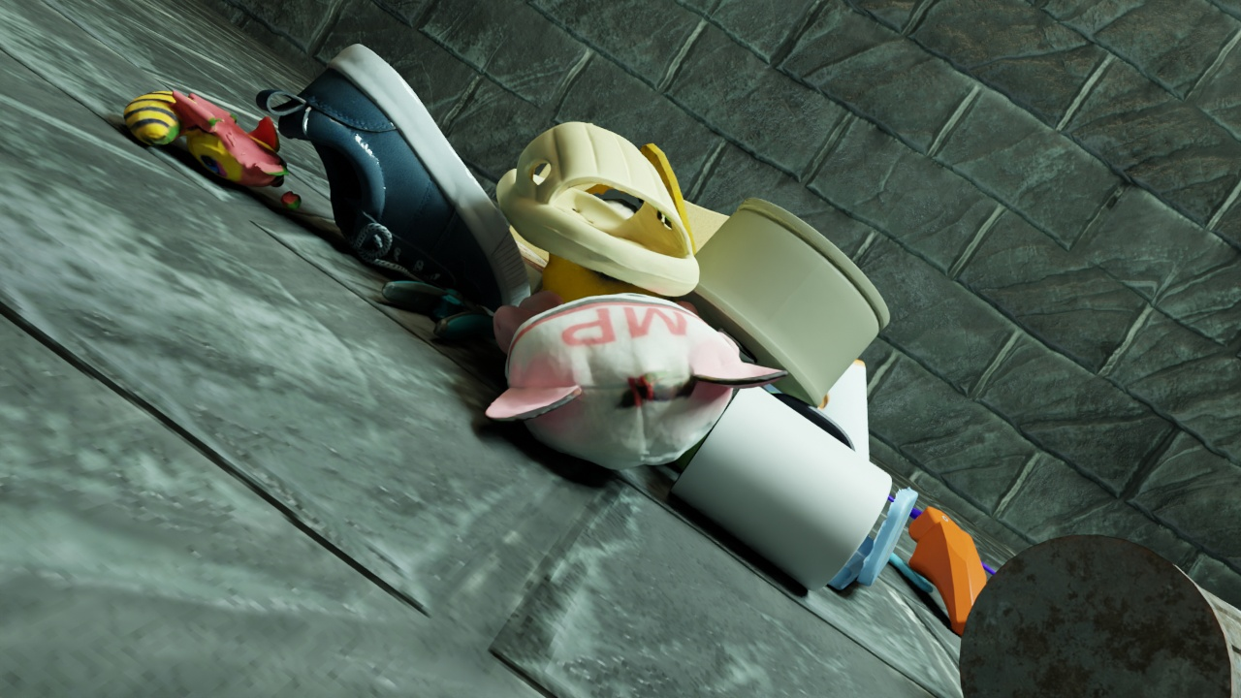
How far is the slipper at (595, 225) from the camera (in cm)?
57.3
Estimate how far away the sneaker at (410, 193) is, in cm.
60.0
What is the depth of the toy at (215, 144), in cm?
53.8
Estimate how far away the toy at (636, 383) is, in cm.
48.8
